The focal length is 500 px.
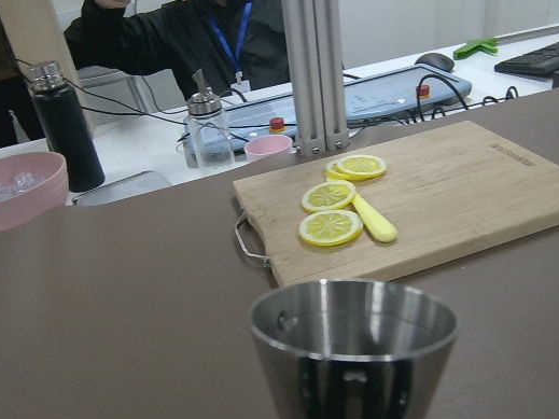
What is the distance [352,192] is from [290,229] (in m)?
0.079

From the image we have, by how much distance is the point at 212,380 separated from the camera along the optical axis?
36.9 centimetres

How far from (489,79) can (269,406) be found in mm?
1049

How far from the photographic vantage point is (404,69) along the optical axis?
121.8 centimetres

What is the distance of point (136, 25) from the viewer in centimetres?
149.3

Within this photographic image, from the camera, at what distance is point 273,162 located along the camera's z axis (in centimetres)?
67.2

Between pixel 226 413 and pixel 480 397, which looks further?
pixel 226 413

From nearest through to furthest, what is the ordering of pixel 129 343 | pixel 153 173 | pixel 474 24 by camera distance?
pixel 129 343
pixel 153 173
pixel 474 24

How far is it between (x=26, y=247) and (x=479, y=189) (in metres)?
0.504

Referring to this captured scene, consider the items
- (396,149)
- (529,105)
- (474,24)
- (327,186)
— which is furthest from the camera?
(474,24)

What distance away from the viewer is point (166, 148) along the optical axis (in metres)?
1.082

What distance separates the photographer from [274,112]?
1.078 meters

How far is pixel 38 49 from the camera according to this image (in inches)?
42.93

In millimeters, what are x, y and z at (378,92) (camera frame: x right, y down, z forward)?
(221, -262, 1114)

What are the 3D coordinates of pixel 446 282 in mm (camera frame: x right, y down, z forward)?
(142, 62, 419)

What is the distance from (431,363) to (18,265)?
55.3 cm

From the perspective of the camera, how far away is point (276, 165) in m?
0.659

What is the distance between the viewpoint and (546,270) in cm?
41.3

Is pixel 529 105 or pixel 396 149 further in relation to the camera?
pixel 529 105

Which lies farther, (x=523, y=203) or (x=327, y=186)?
(x=327, y=186)

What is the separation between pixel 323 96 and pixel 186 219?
233 millimetres

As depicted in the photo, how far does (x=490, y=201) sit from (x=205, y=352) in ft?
1.012

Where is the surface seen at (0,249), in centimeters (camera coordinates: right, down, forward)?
(-31.8, 4.6, 58.7)
